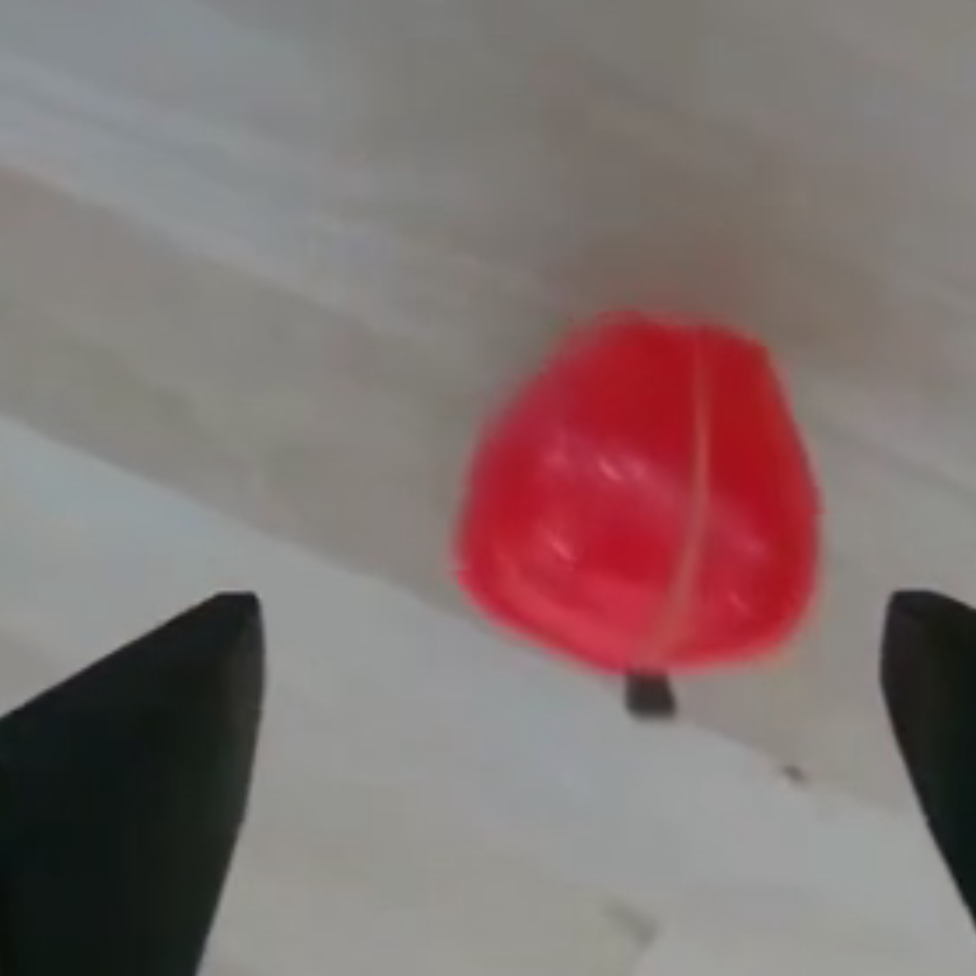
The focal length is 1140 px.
(1) How about the red toy fruit seen at (638, 543), does it exceed 4.3 inches across?
Solution: No.
(2) I'd like the distance from the camera to the red toy fruit seen at (638, 543). Give it in inches. Roughly is fine.
Solution: About 7 inches.
